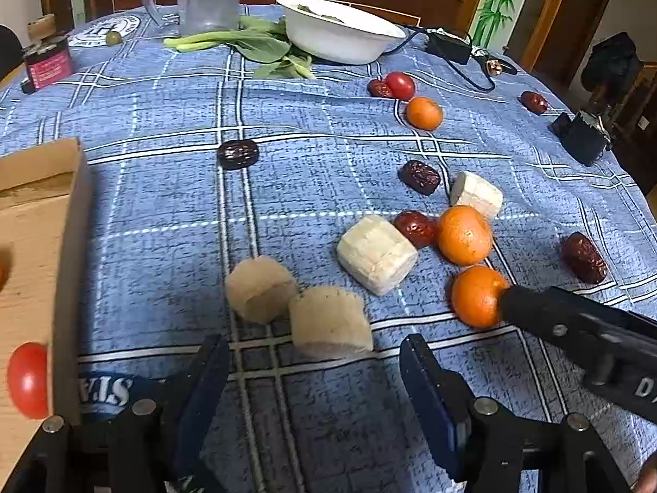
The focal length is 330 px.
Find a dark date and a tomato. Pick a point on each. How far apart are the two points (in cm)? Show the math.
Dark date: at (233, 154), depth: about 19.8 cm
Tomato: at (402, 85), depth: about 28.5 cm
Difference across the image: about 16.7 cm
Depth difference = 28.5 - 19.8 = 8.7 cm
Straight-line distance = sqrt(difference across the image^2 + depth difference^2) = sqrt(16.7^2 + 8.7^2) = 18.8 cm
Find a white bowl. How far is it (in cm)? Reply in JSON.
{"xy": [357, 39], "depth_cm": 28.7}
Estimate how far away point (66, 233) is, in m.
0.119
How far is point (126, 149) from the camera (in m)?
0.203
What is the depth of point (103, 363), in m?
0.122
